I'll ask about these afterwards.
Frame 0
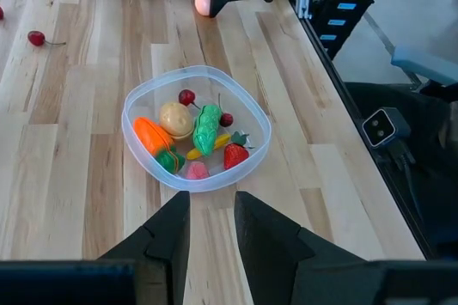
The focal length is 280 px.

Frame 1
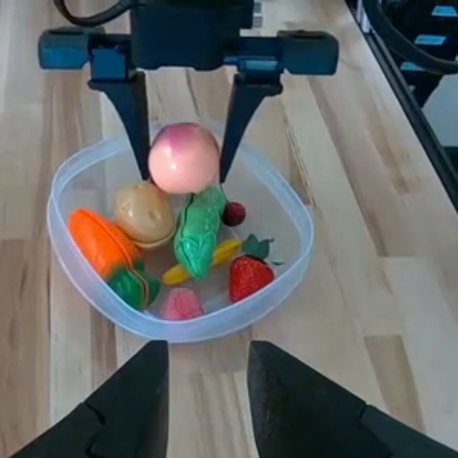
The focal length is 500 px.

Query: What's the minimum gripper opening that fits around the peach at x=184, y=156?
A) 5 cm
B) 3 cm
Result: A)
